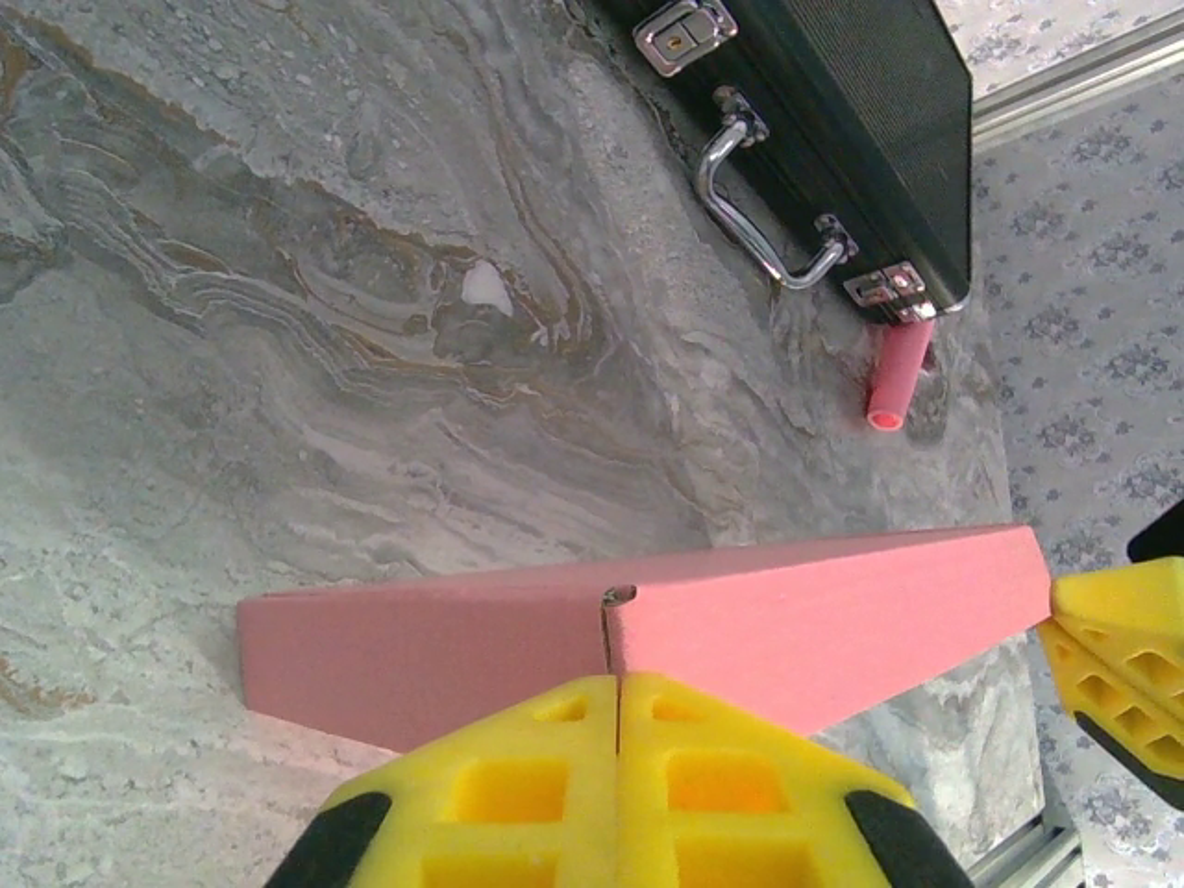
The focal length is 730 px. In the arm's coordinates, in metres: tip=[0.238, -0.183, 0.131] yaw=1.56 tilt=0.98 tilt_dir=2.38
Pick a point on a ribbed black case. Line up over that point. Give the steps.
Ribbed black case: pixel (857, 84)
Going straight down, the gripper lands at: (380, 681)
Offset right in the image ≈ 0.236 m
Offset up in the image ≈ 0.261 m
Image right, in the arm's axes = (cos(yaw), sin(yaw)) = (cos(1.56), sin(1.56)) = (0.011, 1.000)
Image up, in the arm's axes = (-sin(yaw), cos(yaw)) = (-1.000, 0.011)
Move = offset right * image right + offset up * image up = 0.236 * (0.011, 1.000) + 0.261 * (-1.000, 0.011) = (-0.258, 0.239) m
New position = tip + move = (0.238, -0.183) + (-0.258, 0.239) = (-0.020, 0.056) m
Distance to move = sqrt((-0.258)^2 + 0.239^2) = 0.352 m
Lined up already (within 0.02 m)? 0.352 >= 0.02, so no
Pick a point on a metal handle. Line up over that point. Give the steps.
Metal handle: pixel (742, 130)
Going straight down, the gripper lands at: (380, 681)
Offset right in the image ≈ 0.187 m
Offset up in the image ≈ 0.228 m
Image right, in the arm's axes = (cos(yaw), sin(yaw)) = (cos(1.56), sin(1.56)) = (0.011, 1.000)
Image up, in the arm's axes = (-sin(yaw), cos(yaw)) = (-1.000, 0.011)
Move = offset right * image right + offset up * image up = 0.187 * (0.011, 1.000) + 0.228 * (-1.000, 0.011) = (-0.226, 0.190) m
New position = tip + move = (0.238, -0.183) + (-0.226, 0.190) = (0.012, 0.007) m
Distance to move = sqrt((-0.226)^2 + 0.190^2) = 0.295 m
Lined up already (within 0.02 m)? 0.295 >= 0.02, so no
